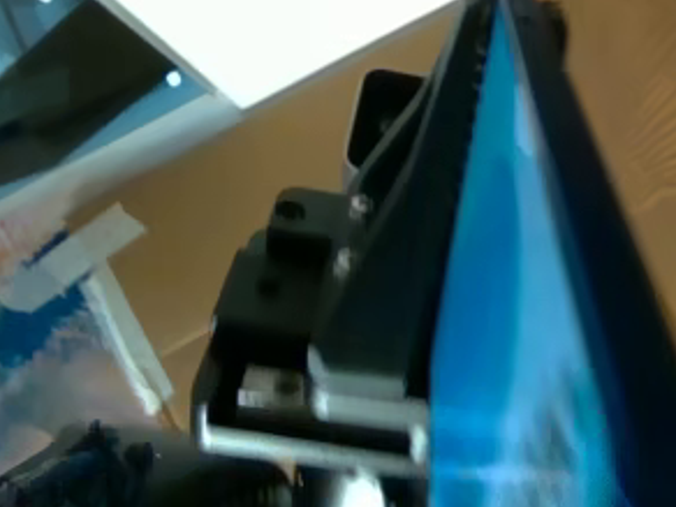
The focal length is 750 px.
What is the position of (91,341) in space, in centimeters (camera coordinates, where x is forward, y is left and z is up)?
(97.6, 28.7, -10.3)

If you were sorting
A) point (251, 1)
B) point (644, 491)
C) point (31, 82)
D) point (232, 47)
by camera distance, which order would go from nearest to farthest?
point (644, 491) → point (251, 1) → point (232, 47) → point (31, 82)

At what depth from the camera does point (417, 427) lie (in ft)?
0.517

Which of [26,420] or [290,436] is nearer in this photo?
[290,436]

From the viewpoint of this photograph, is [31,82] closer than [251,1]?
No

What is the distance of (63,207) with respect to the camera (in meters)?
1.009

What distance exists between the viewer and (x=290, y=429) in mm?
174

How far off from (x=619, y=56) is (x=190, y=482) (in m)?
0.524

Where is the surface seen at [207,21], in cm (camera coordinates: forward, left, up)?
(73.9, 12.3, 22.4)

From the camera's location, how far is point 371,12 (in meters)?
0.869

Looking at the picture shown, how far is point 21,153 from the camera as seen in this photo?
102.5cm

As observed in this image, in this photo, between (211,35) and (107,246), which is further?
(107,246)

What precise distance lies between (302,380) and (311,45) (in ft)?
2.507

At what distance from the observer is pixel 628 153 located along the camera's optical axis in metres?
0.718

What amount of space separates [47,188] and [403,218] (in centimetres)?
95.0

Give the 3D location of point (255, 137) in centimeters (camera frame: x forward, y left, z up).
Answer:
(97.9, 9.9, 14.8)

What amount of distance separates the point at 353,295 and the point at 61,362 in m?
0.898

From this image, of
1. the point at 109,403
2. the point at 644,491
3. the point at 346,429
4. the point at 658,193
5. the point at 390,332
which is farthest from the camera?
the point at 109,403

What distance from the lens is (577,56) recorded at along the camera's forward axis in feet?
2.339

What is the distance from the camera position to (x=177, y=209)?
98.4 cm

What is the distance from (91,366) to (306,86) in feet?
1.400

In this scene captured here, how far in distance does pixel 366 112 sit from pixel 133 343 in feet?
2.559

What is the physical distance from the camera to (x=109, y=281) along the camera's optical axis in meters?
0.984
